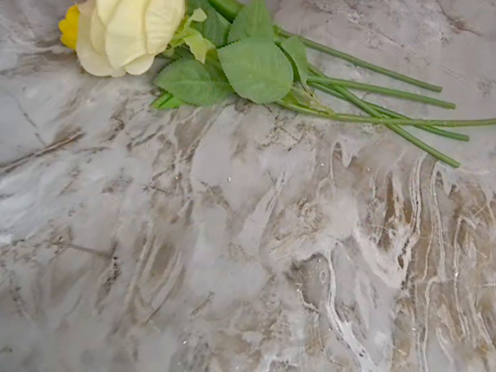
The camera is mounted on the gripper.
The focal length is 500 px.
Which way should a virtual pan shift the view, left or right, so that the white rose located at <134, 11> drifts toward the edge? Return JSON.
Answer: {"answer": "right"}
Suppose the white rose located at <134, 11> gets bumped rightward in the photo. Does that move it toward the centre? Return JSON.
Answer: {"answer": "yes"}
